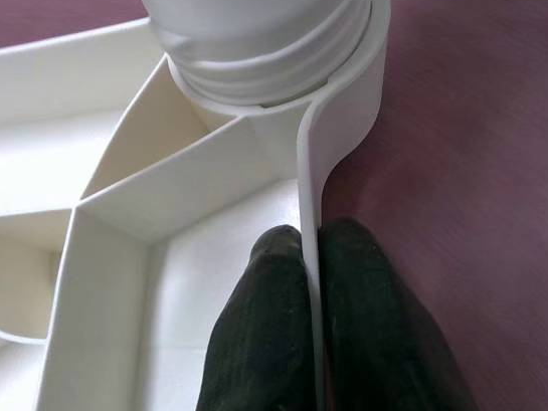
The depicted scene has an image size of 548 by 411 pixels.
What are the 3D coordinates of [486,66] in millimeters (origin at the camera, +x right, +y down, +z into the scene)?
(65, -42, 124)

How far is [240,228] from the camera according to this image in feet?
0.44

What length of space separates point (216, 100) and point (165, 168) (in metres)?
0.03

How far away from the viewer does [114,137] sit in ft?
0.41

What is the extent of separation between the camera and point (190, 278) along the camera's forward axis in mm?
134

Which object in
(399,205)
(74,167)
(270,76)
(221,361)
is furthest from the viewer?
(74,167)

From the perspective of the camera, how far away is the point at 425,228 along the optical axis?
0.356 feet

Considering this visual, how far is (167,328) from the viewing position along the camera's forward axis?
0.428ft

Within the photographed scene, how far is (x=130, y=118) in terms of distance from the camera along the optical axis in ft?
0.42

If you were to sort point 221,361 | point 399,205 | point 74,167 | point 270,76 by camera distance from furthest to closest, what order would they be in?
point 74,167, point 399,205, point 270,76, point 221,361

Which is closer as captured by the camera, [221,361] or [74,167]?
[221,361]

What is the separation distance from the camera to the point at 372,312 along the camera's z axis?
61 millimetres

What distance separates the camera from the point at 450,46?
5.10 inches

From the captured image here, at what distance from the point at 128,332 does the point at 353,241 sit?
0.09m

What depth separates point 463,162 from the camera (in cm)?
11.3

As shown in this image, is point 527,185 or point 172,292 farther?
point 172,292

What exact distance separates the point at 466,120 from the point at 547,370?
68 mm

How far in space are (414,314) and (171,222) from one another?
0.313ft

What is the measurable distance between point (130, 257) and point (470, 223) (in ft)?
0.35

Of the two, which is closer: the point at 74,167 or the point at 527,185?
the point at 527,185

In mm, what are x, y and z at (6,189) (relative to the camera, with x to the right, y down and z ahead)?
(-120, -7, 181)

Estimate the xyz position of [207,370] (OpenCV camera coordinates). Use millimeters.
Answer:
(-10, 25, 62)

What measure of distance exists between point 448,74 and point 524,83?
0.02m
